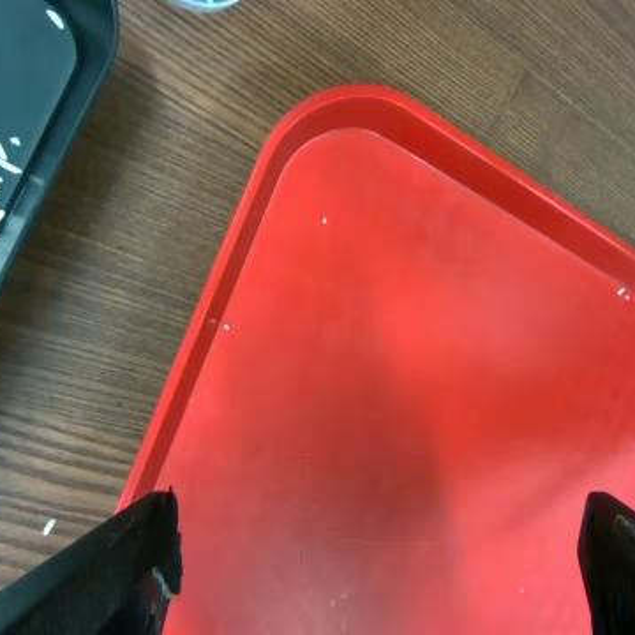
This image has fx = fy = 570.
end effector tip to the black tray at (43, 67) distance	175 millimeters
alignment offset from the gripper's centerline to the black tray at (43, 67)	106 millimeters to the left, 65 millimeters up
